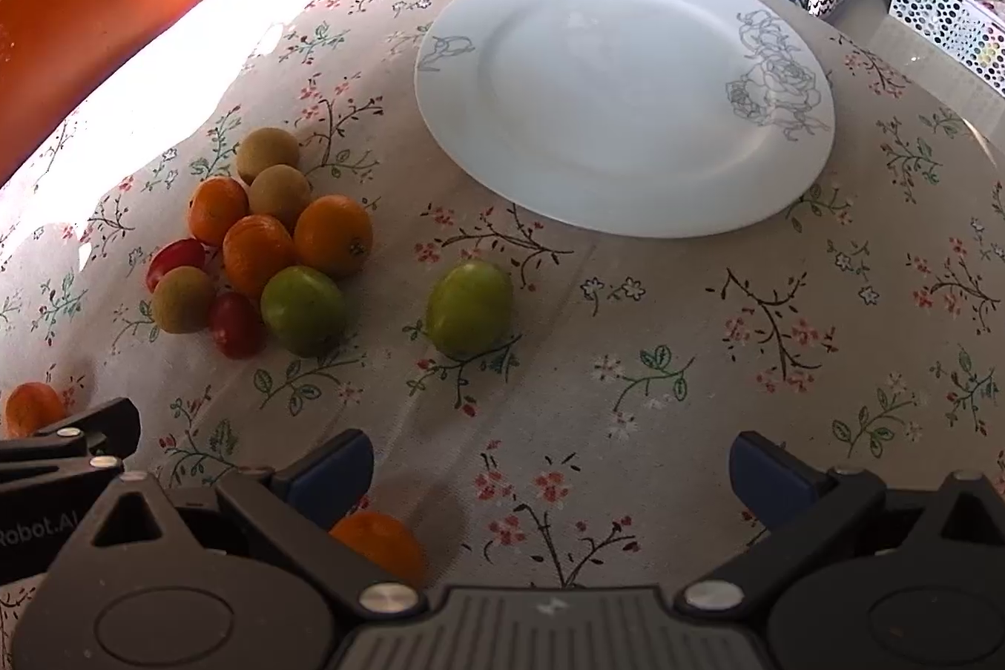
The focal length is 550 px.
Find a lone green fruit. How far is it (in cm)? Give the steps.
Position in the image: (471, 307)
Endpoints: (460, 359), (478, 259)
Size in pixels = sqrt((478 - 460)^2 + (359 - 259)^2) = 102 px
Physical size: about 3.4 cm
Depth = focal length * physical size / size in pixels = 550 * 3.4 / 102 = 18.3 cm
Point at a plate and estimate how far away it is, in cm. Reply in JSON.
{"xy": [558, 162], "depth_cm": 22.2}
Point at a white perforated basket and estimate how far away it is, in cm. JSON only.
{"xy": [957, 21], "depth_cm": 77.6}
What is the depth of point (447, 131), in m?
0.221
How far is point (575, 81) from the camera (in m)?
0.247
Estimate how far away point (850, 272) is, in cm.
21.3
